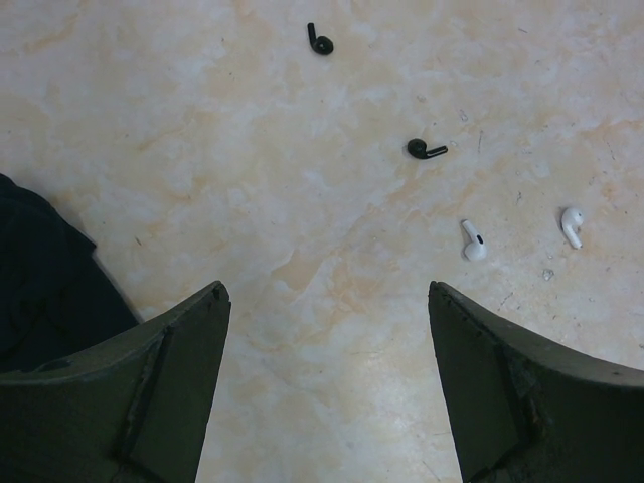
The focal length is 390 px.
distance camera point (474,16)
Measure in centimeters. Close to 33.2 centimeters.
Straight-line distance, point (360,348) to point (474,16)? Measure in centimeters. About 29.5 centimeters, straight-line.
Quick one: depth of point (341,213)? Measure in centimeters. Roughly 32.1 centimeters from the viewpoint.
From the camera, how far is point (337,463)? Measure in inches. Maybe 12.0 inches.
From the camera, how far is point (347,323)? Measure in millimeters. The camera is 314 millimeters from point (347,323).
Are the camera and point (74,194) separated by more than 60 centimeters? no
